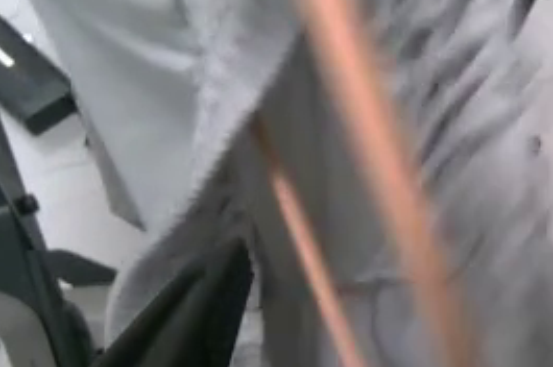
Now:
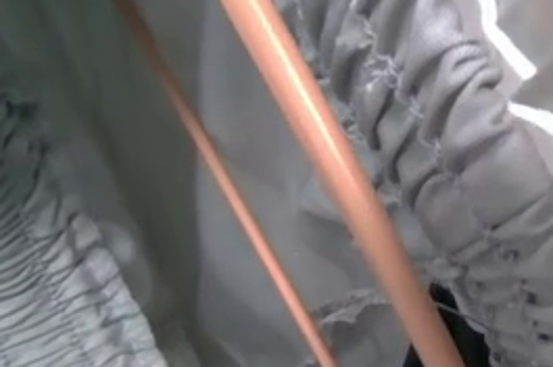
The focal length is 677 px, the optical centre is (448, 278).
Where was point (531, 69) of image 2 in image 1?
out of view
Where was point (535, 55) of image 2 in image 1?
out of view
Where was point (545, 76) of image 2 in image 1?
out of view
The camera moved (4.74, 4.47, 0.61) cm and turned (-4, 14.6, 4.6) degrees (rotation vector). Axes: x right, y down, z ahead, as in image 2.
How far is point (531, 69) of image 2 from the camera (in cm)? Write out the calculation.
Same point in image 1: out of view, so can't triangulate
Depth by eye: about 142.3 cm
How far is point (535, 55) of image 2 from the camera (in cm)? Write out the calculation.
Same point in image 1: out of view, so can't triangulate
Depth by eye: about 141.8 cm
